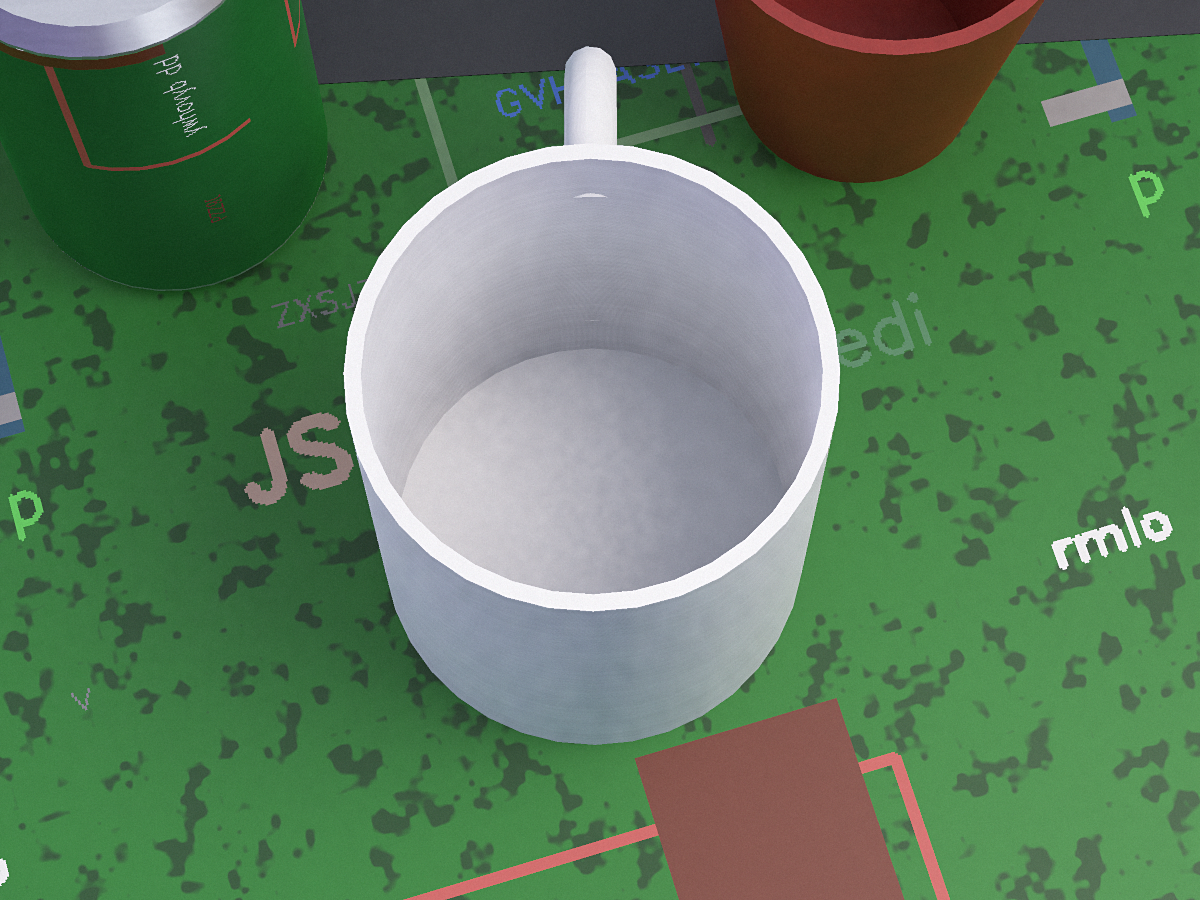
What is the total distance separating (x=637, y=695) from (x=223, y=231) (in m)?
0.130

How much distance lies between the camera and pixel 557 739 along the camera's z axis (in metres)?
0.623

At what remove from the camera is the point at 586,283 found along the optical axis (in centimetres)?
61.1

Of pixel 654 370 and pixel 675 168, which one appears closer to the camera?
pixel 675 168

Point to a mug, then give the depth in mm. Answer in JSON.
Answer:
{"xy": [592, 429], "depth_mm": 641}

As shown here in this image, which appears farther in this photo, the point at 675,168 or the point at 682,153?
the point at 682,153

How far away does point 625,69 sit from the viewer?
672 mm

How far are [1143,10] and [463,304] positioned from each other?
0.179 meters

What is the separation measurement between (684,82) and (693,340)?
2.86 inches

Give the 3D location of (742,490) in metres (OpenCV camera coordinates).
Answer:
(0.030, 0.008, 0.637)

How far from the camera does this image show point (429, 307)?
58.4cm

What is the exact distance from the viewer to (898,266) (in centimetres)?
65.7

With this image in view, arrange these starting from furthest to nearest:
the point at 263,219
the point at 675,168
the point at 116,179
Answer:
the point at 263,219, the point at 116,179, the point at 675,168

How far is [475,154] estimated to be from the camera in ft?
2.183

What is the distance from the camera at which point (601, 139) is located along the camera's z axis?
1.866 feet

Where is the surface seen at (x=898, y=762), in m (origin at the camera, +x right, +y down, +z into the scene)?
(0.060, 0.063, 0.623)

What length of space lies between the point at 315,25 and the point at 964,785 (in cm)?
21.7

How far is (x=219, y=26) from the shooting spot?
0.552 meters
